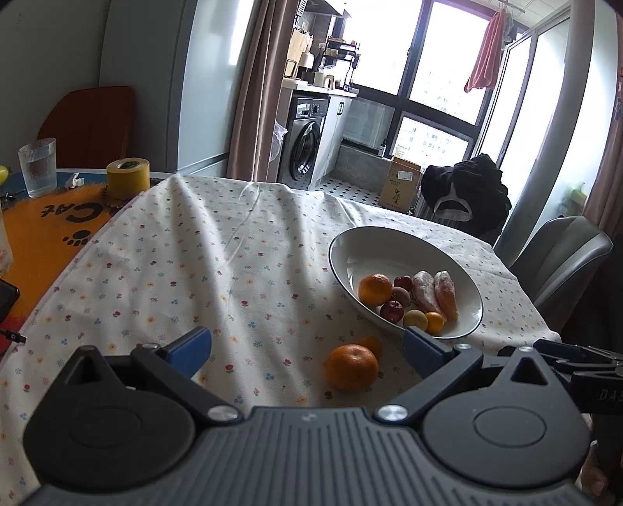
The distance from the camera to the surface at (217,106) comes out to 0.960 meters.
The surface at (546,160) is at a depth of 0.924 meters.
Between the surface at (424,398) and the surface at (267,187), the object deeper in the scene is the surface at (267,187).
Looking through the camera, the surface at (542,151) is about 0.929 meters away.
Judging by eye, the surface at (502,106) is 1.721 meters from the camera.
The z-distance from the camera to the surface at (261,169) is 1.355 meters.
